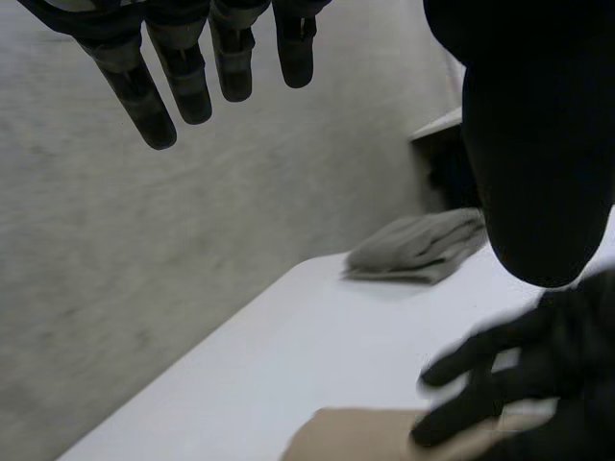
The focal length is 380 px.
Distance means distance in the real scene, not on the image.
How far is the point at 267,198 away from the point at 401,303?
48.3 cm

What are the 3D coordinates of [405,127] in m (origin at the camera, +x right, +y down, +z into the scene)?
(0.436, -0.477, 1.683)

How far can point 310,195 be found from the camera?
105.8 centimetres

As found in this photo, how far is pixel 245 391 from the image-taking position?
1.570 ft

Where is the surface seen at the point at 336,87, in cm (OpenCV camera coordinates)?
(9.5, -49.0, 126.3)

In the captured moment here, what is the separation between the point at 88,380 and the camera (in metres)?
0.554

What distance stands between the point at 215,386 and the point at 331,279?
30.4 cm

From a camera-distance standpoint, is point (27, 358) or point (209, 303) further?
point (209, 303)

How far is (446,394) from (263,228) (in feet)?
2.020

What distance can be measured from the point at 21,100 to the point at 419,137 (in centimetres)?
158.1

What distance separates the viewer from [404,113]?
1.698 metres

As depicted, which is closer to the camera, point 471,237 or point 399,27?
point 471,237

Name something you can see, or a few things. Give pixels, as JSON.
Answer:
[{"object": "tan cloth", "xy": [356, 437]}]

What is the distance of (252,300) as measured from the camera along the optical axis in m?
0.827

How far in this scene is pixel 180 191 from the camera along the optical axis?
2.400 feet

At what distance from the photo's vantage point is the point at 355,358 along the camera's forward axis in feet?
1.484

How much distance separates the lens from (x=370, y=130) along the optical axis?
1402 mm
